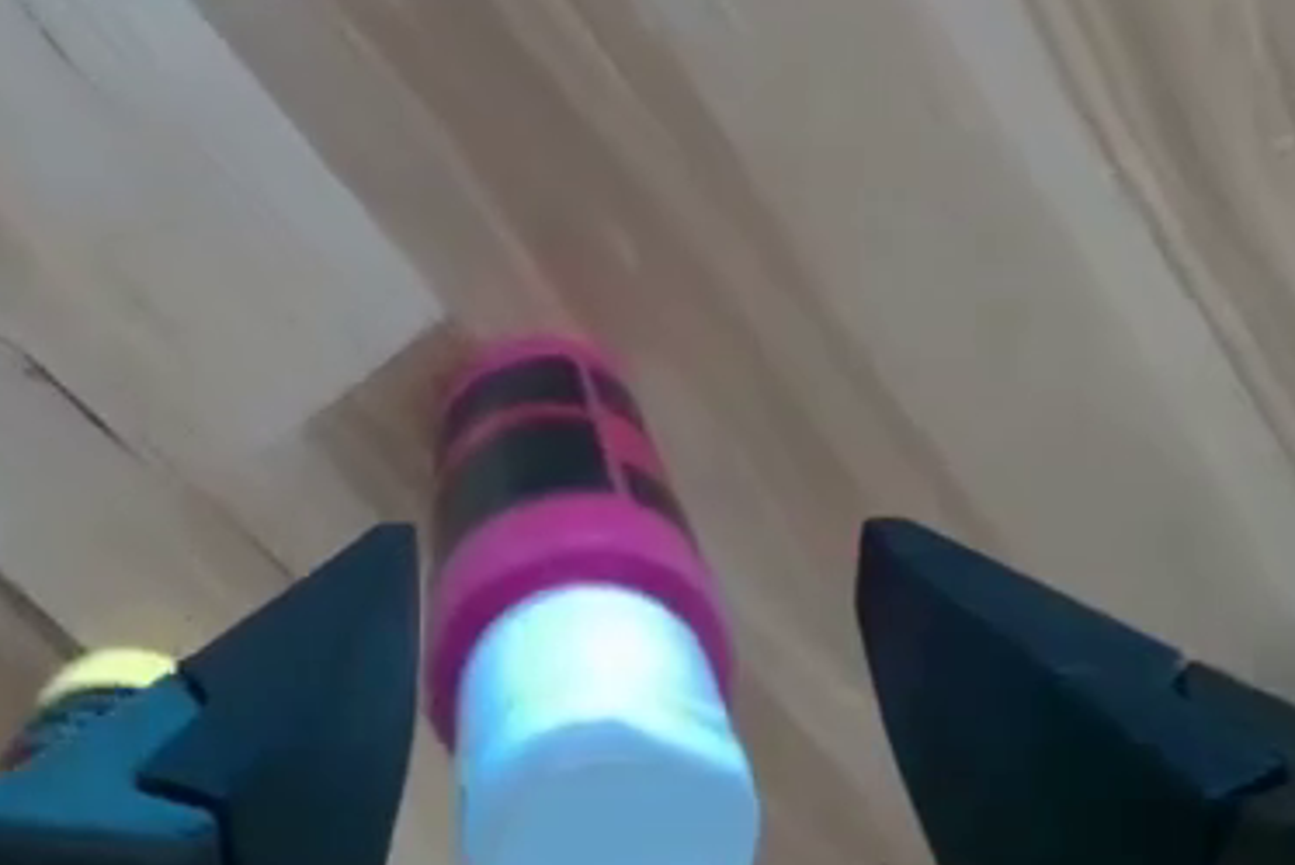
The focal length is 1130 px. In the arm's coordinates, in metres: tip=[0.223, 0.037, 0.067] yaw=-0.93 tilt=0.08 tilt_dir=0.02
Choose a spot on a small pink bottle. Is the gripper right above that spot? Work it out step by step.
Small pink bottle: pixel (581, 644)
Going straight down, the gripper lands at: (654, 528)
Offset right in the picture ~ -0.008 m
Offset up in the picture ~ -0.004 m
Picture right, in the arm's axes = (cos(yaw), sin(yaw)) = (cos(-0.93), sin(-0.93)) = (0.598, -0.802)
Picture up, in the arm's axes = (-sin(yaw), cos(yaw)) = (0.802, 0.598)
Move = offset right * picture right + offset up * picture up = -0.008 * (0.598, -0.802) + (-0.004) * (0.802, 0.598) = (-0.008, 0.004) m
Goal = tip + move = (0.223, 0.037) + (-0.008, 0.004) = (0.215, 0.041) m
Distance to move = sqrt((-0.008)**2 + 0.004**2) = 0.009 m
Lined up (within 0.02 m)? 0.009 < 0.02, so yes
